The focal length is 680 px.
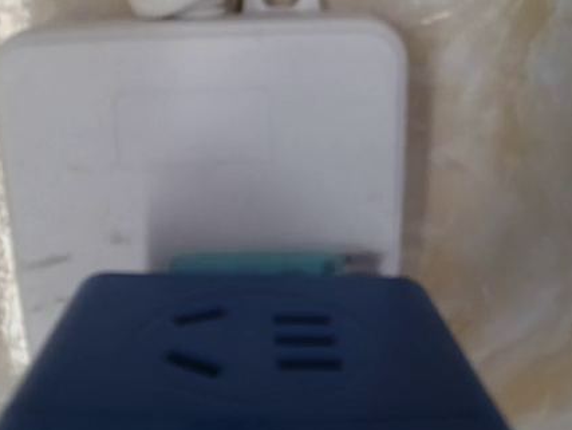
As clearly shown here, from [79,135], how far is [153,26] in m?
0.025

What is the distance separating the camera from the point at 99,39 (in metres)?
0.119

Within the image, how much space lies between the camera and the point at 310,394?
0.079 metres

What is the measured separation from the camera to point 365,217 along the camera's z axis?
0.130 m

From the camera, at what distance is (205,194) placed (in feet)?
0.418

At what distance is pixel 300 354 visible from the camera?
8.9cm

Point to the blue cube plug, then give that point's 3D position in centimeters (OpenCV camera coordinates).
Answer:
(252,407), at (-0.4, 2.2, 7.6)

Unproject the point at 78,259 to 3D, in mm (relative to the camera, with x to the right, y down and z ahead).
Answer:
(-41, 9, 130)

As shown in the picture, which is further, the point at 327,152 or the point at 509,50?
the point at 509,50

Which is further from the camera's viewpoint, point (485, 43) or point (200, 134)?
point (485, 43)

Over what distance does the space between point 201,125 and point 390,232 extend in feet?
0.136

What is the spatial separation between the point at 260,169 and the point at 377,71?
0.092ft

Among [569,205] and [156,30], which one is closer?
[156,30]

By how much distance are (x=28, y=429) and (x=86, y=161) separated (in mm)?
66

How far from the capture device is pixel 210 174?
0.415 ft

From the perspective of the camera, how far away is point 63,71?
120mm

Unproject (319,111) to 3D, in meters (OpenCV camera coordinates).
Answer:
(0.006, -0.019, 0.124)

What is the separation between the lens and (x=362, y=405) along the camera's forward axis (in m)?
0.077
